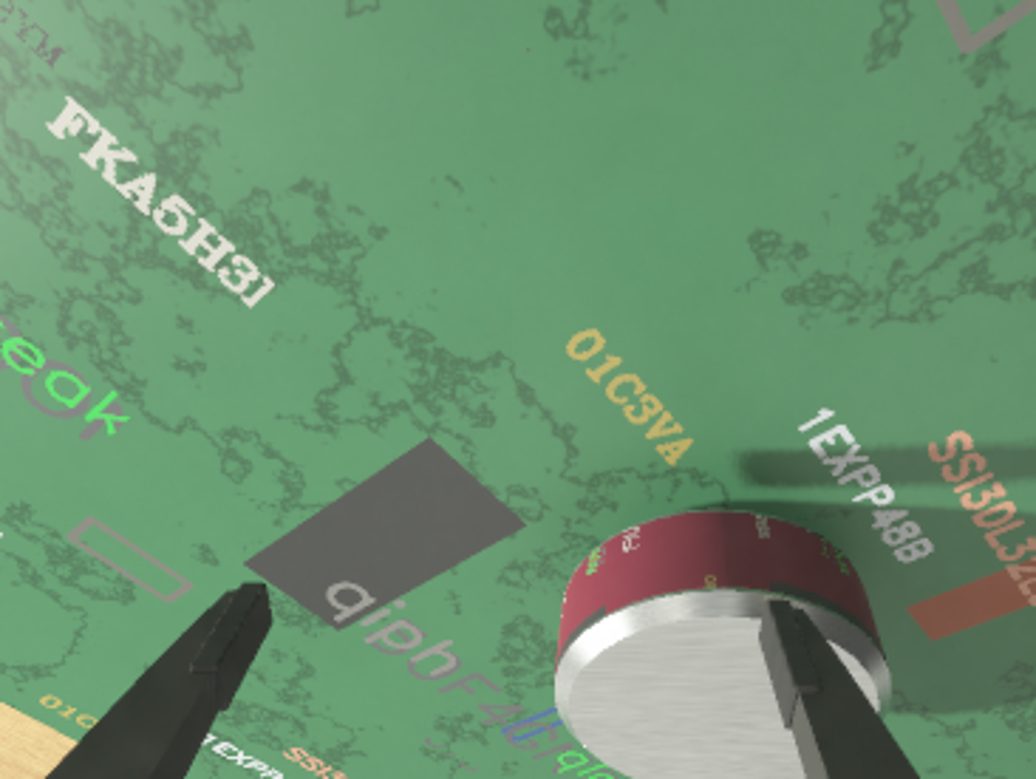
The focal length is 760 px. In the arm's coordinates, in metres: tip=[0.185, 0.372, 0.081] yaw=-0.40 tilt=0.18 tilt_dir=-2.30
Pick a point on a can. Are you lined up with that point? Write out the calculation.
Can: pixel (694, 647)
Going straight down, the gripper lands at: (540, 469)
Gap right in the picture ≈ 0.040 m
Gap up in the picture ≈ -0.021 m
Picture right, in the arm's axes = (cos(yaw), sin(yaw)) = (cos(-0.40), sin(-0.40)) = (0.921, -0.389)
Picture up, in the arm's axes = (-sin(yaw), cos(yaw)) = (0.389, 0.921)
Move = gap right * picture right + gap up * picture up = 0.040 * (0.921, -0.389) + (-0.021) * (0.389, 0.921) = (0.029, -0.035) m
New position = tip + move = (0.185, 0.372) + (0.029, -0.035) = (0.214, 0.337) m
Length of the move = sqrt(0.029^2 + (-0.035)^2) = 0.045 m
Lined up (within 0.02 m)? 0.045 >= 0.02, so no
